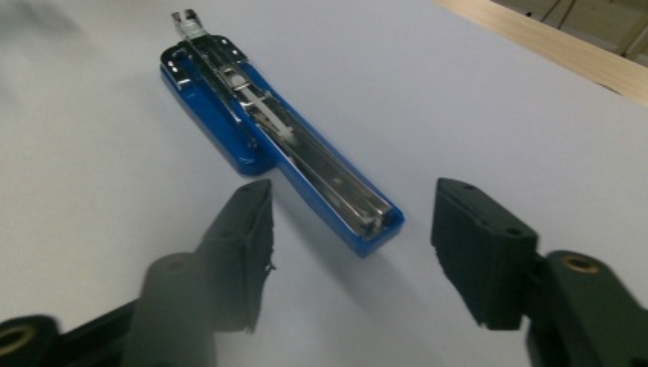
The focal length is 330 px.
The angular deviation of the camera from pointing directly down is 37 deg.
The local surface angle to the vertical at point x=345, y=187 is 79 deg.
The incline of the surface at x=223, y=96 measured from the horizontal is 67 deg.
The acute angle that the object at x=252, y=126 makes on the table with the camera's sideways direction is 51 deg.
